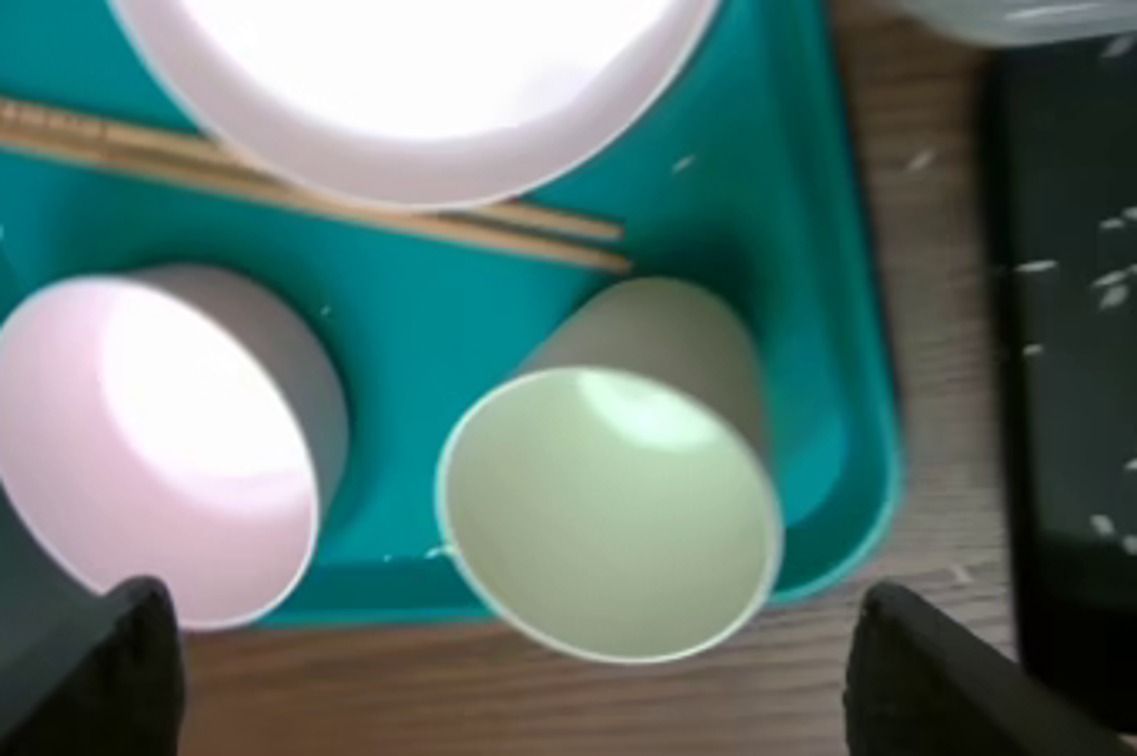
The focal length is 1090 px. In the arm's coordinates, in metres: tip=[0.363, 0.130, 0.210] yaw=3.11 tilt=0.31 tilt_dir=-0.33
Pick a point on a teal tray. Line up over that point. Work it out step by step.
Teal tray: pixel (730, 192)
Where the gripper would land: (747, 121)
Error right in the image ≈ -0.003 m
Error up in the image ≈ -0.019 m
Image right, in the arm's axes = (cos(yaw), sin(yaw)) = (cos(3.11), sin(3.11)) = (-1.000, 0.032)
Image up, in the arm's axes = (-sin(yaw), cos(yaw)) = (-0.032, -1.000)
Move = error right × image right + error up × image up = -0.003 × (-1.000, 0.032) + (-0.019) × (-0.032, -1.000) = (0.004, 0.019) m
New position = tip + move = (0.363, 0.130) + (0.004, 0.019) = (0.367, 0.149) m
Length of the move = √(0.004² + 0.019²) = 0.019 m
Lined up to begin with (within 0.02 m)? 0.019 < 0.02, so yes
